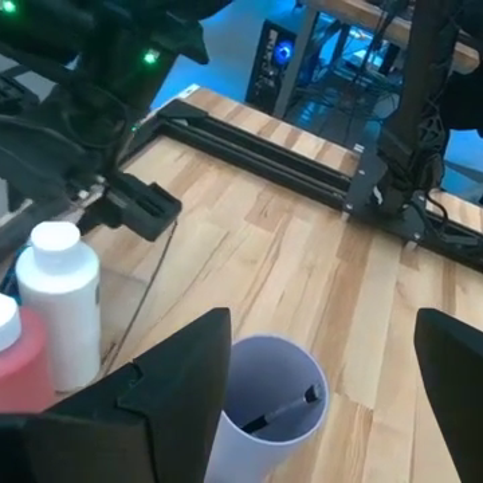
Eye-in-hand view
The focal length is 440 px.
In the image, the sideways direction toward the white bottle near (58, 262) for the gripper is left.
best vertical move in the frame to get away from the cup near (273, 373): up
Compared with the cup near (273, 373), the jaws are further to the right in the image.
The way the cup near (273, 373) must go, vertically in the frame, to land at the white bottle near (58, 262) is up.
